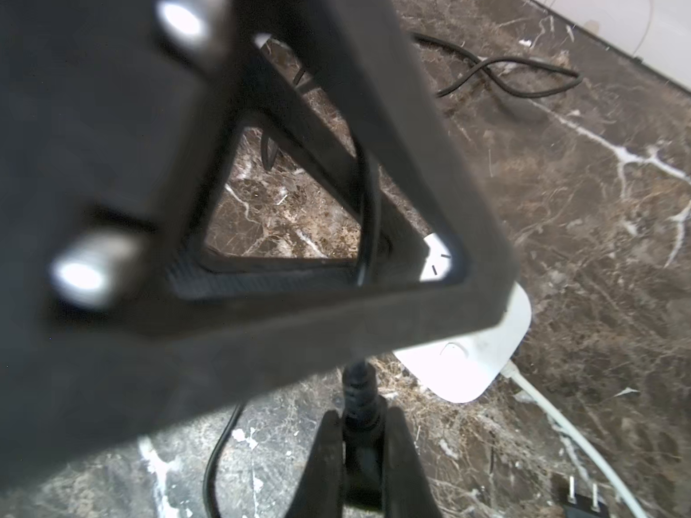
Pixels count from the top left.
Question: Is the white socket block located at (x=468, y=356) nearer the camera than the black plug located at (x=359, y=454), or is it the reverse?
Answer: black plug

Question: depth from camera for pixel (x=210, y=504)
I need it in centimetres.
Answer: 22.0

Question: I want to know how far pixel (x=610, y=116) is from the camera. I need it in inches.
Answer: 10.7

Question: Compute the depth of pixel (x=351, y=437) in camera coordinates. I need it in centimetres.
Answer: 8.2

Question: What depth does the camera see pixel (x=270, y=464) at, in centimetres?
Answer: 22.7

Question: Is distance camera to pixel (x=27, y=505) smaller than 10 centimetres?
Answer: no

